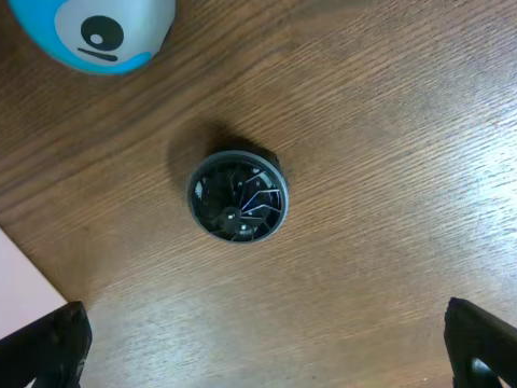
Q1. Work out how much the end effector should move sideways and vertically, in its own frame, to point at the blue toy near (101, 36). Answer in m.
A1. The alignment correction needed for the blue toy near (101, 36) in the tool frame is 0.055 m to the left and 0.071 m up.

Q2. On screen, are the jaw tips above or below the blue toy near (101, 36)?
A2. In the image, the jaw tips are below the blue toy near (101, 36).

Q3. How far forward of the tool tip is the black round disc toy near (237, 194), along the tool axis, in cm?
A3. 8.6 cm more.

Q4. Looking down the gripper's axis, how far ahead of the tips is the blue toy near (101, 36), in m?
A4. 0.061 m ahead.

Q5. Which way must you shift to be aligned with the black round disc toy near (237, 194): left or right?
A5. Left.

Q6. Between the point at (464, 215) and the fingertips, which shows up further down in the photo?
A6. In the photo, the fingertips appear further down.

